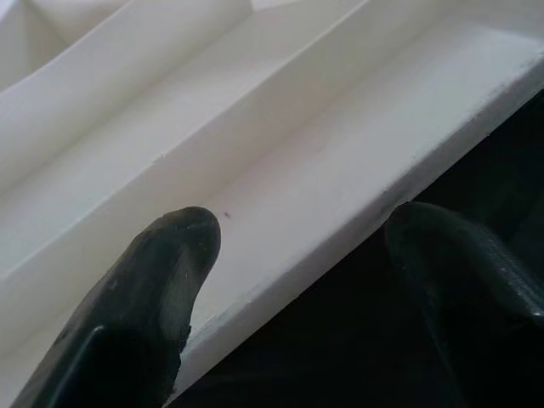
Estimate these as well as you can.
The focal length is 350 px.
| depth of point (519, 181) | 0.131 m |
| camera proximity point (338, 99) vs point (260, 356) | point (260, 356) |
| point (257, 353) camera range | 0.129 m |
| extra depth of point (225, 203) over point (507, 252) | 0.077 m |
